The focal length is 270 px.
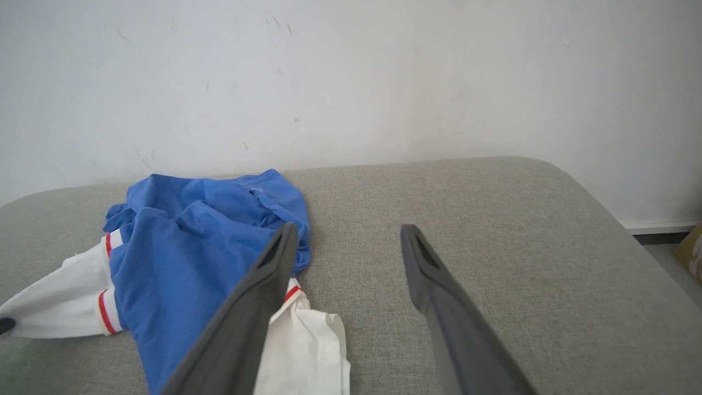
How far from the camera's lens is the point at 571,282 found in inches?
9.70

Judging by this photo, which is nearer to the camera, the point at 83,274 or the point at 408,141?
the point at 83,274

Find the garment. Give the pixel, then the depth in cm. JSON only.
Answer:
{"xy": [197, 236], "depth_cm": 30.8}

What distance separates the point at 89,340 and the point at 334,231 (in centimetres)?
25.3

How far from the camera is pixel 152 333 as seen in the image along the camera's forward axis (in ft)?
0.715

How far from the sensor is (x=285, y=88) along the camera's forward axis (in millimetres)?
497

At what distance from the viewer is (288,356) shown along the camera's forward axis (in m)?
0.208

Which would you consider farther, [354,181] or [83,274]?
[354,181]

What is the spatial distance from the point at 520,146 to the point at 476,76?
176 mm

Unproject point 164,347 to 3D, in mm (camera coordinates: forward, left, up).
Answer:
(211, 146, -120)

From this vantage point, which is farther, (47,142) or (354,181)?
(47,142)

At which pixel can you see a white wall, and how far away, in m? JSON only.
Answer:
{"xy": [351, 82], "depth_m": 0.481}

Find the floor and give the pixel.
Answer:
(669,263)

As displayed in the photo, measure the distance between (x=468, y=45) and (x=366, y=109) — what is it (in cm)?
19.5

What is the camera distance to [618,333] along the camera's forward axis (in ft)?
0.679

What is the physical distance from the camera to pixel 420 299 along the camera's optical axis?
0.277ft

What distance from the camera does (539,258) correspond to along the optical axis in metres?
0.269

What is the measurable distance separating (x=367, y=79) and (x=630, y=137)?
51.9cm

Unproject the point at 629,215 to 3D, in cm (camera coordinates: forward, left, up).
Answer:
(60.8, -66.2, -4.4)

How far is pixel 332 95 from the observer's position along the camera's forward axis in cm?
49.8
